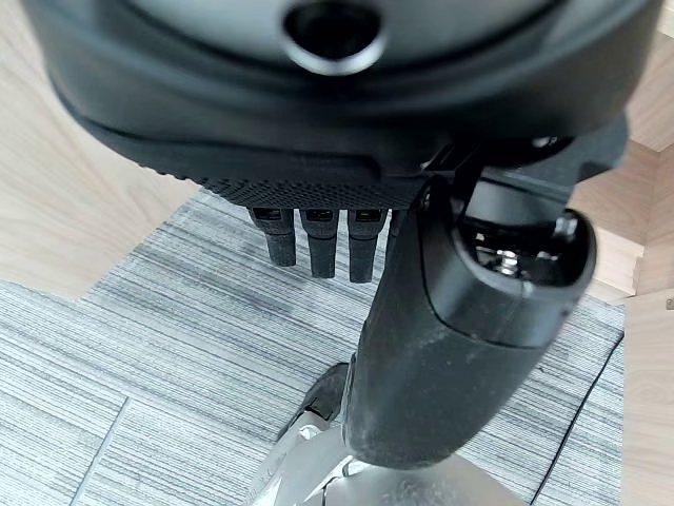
Query: For this photo, is the spot at [338, 446] or the spot at [507, 330] closer to the camera?
Result: The spot at [507, 330] sits closer.
Query: farther from camera: the spot at [645, 89] or the spot at [418, 275]?
Result: The spot at [645, 89] is more distant.
Query: Quick check: how far is the spot at [507, 330] from the spot at [405, 461]?
Result: 74 mm
